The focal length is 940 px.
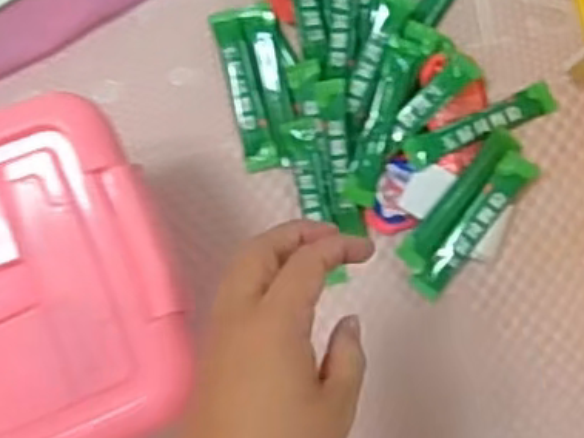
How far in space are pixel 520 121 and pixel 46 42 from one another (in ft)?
1.15

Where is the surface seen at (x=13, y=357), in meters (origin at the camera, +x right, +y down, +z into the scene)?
(-0.148, 0.073, 0.513)

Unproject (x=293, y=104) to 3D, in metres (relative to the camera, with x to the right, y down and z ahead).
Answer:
(0.001, -0.083, 0.677)

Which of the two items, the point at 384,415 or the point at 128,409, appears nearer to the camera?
the point at 128,409

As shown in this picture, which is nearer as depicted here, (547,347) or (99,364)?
(99,364)

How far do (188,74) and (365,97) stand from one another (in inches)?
5.15

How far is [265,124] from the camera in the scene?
2.238ft

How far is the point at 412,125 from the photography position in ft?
2.16

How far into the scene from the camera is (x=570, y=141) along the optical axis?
2.219 feet

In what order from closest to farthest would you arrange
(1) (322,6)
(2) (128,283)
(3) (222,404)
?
1. (3) (222,404)
2. (2) (128,283)
3. (1) (322,6)

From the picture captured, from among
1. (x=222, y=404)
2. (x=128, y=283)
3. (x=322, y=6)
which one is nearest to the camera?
(x=222, y=404)

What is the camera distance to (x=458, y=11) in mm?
687

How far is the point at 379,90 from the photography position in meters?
0.66

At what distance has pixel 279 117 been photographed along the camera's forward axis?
0.68 metres

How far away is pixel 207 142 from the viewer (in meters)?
0.69

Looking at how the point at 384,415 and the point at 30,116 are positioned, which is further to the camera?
the point at 384,415

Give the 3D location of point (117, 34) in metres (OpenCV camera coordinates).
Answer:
(-0.128, -0.135, 0.690)

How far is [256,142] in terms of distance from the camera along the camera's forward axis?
68.2 centimetres

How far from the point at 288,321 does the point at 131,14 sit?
371mm

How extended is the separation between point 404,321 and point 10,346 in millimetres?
281

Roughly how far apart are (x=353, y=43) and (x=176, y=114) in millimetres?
138

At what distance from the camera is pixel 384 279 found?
0.68 m

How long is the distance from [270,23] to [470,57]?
0.15 metres
